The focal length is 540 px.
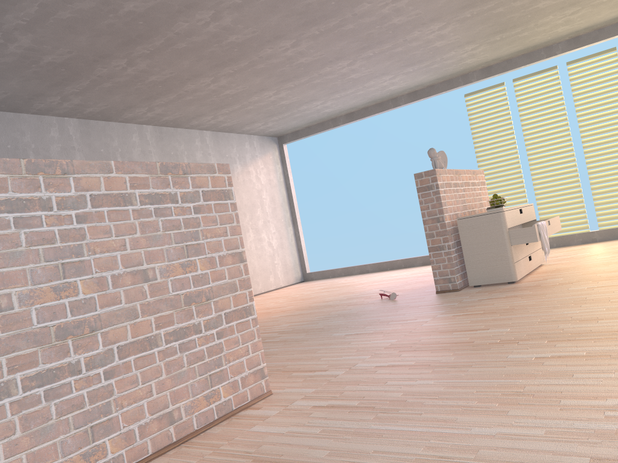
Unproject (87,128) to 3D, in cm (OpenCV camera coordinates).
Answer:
(-251, -117, 606)

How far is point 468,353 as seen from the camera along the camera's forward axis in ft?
8.11

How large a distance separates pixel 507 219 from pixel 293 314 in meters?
2.07

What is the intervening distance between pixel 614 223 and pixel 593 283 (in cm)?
317

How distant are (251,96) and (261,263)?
2.75 metres

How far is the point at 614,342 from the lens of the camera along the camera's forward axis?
7.30ft

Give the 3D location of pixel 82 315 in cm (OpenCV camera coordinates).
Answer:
(-73, 27, 173)

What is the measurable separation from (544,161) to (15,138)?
6070 mm

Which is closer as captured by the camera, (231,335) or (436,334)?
(231,335)

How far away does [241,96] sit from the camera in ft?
20.7

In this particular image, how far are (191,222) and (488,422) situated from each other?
1316 millimetres

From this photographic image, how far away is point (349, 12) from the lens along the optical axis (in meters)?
4.49

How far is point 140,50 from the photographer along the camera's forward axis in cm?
446

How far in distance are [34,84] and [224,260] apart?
11.6ft

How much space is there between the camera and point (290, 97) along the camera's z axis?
6714 mm

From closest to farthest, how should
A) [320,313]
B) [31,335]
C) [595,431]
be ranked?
[595,431] < [31,335] < [320,313]

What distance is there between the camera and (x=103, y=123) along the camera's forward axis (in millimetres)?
6244

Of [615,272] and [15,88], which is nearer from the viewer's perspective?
[615,272]

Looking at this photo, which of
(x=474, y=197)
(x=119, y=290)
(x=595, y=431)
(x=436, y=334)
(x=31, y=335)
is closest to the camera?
(x=595, y=431)

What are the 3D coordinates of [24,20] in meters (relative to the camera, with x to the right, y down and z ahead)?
(-1.93, -1.43, 3.63)

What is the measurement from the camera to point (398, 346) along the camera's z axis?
9.42ft

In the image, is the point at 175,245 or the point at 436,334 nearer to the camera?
the point at 175,245

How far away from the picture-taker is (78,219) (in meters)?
1.77
